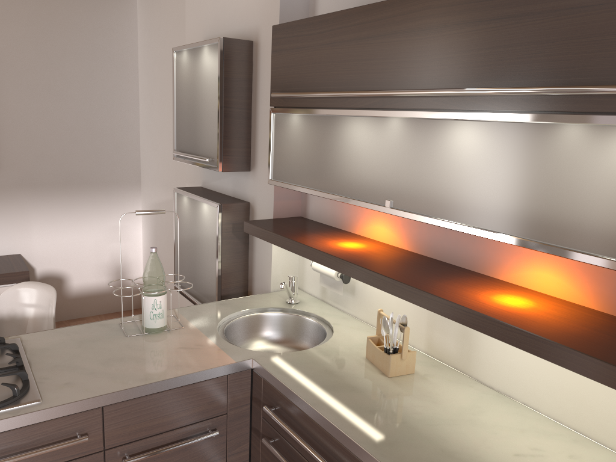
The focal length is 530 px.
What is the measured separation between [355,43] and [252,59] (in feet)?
3.18

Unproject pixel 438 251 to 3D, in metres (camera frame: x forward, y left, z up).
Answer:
(1.82, -0.45, -0.07)

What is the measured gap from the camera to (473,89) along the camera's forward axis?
4.06 feet

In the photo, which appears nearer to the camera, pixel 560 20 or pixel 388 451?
pixel 560 20

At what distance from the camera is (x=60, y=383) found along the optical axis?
5.24 feet

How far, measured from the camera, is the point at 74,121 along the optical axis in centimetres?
412

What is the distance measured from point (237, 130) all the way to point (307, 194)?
1.47 feet

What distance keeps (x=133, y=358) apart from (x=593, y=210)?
143 cm

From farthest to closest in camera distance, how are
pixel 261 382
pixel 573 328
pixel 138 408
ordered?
1. pixel 261 382
2. pixel 138 408
3. pixel 573 328

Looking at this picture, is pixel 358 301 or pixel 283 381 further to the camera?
pixel 358 301

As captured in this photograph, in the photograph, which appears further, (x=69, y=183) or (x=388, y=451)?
(x=69, y=183)

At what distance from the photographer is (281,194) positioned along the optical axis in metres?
2.43

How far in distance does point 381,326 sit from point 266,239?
67 centimetres

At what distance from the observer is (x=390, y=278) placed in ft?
5.22

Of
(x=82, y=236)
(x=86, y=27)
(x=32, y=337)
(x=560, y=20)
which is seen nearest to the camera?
(x=560, y=20)

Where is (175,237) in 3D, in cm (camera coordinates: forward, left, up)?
(304, 75, -4)

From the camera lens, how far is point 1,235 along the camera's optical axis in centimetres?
400

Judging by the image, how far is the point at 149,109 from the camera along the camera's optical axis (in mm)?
4175

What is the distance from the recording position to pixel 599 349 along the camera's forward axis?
1.14m

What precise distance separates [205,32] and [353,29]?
150 centimetres

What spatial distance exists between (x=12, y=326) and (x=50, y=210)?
5.52 ft

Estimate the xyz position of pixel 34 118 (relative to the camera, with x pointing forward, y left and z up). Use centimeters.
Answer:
(397, 203, 83)

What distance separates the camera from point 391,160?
5.03 ft
